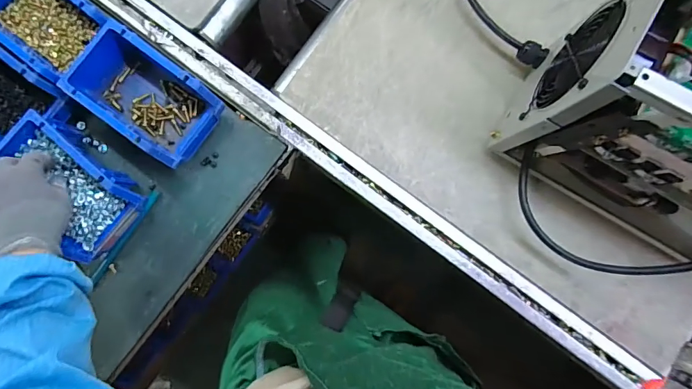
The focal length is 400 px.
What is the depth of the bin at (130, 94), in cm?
48.6
